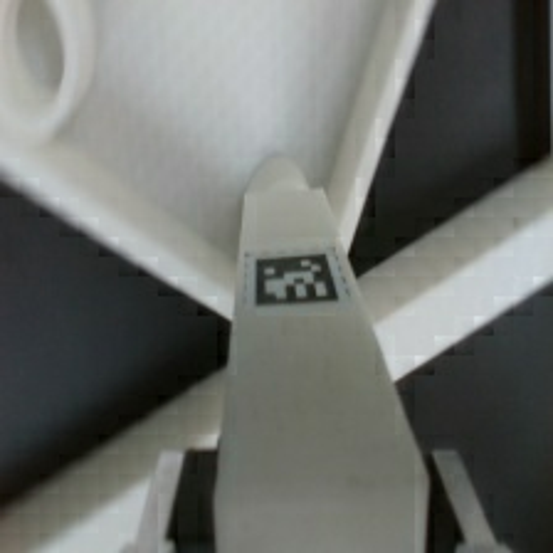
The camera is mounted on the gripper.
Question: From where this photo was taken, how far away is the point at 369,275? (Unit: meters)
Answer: 0.200 meters.

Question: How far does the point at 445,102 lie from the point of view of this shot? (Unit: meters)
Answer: 0.191 meters.

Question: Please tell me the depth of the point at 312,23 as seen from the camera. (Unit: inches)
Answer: 6.7 inches.

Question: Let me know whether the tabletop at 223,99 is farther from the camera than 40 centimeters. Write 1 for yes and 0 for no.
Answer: 0

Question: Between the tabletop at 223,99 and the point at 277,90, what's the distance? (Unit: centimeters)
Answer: 2.4 centimeters.

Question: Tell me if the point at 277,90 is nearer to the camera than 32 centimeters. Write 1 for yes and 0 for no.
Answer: 1

